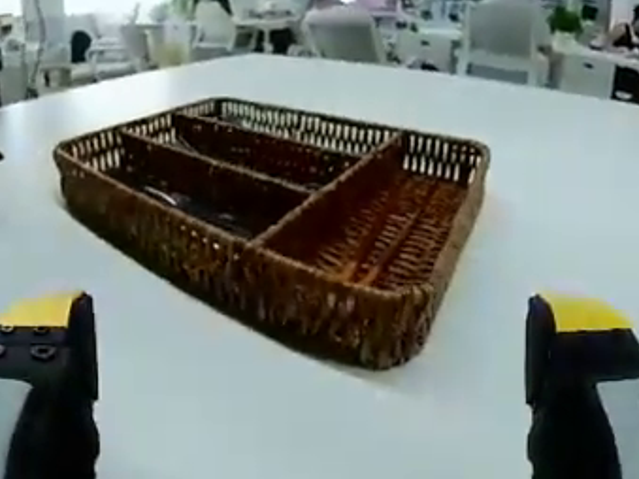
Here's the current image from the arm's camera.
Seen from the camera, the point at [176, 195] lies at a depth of 35 centimeters.
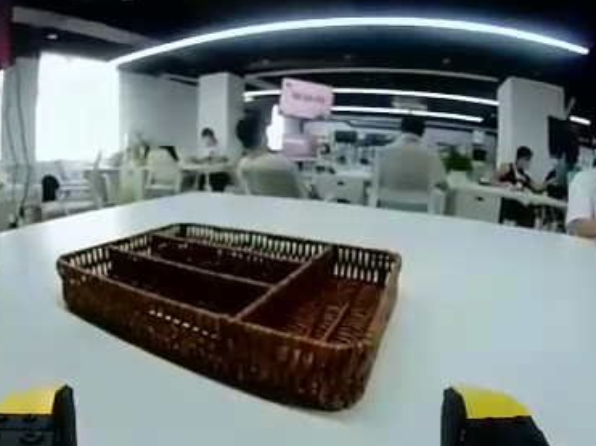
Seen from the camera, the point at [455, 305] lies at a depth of 39 centimeters.
